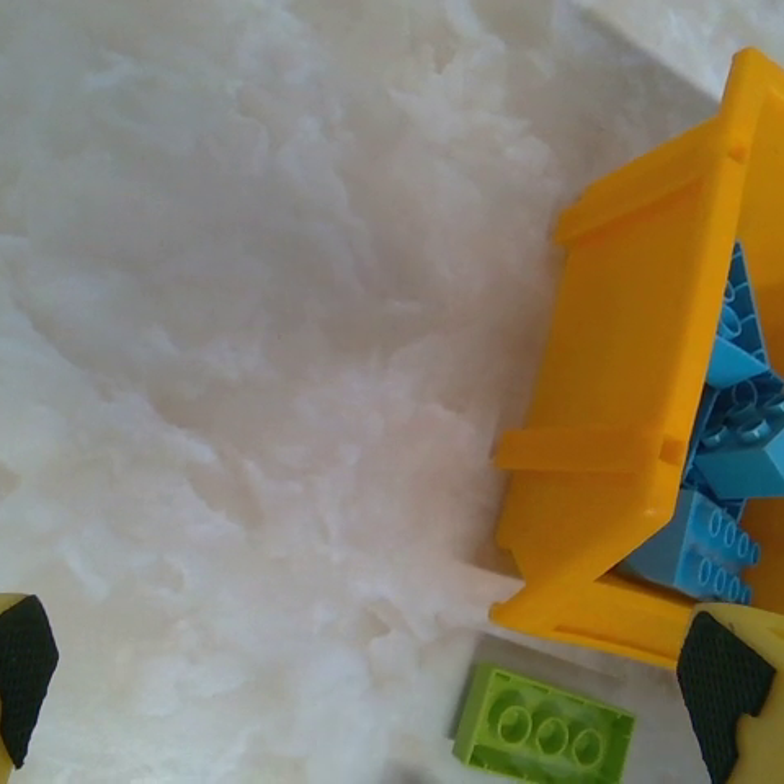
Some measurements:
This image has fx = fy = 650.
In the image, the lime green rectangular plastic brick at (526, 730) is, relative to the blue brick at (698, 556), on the left.
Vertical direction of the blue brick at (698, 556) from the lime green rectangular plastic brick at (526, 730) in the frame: up
